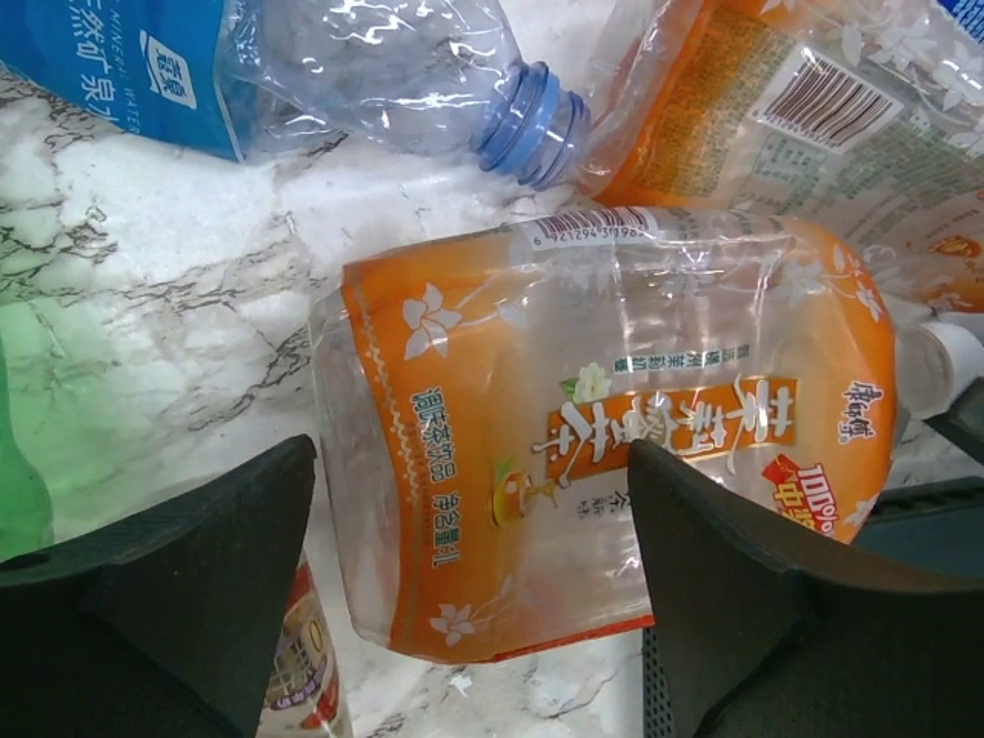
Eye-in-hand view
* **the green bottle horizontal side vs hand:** left
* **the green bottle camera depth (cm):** 14.4
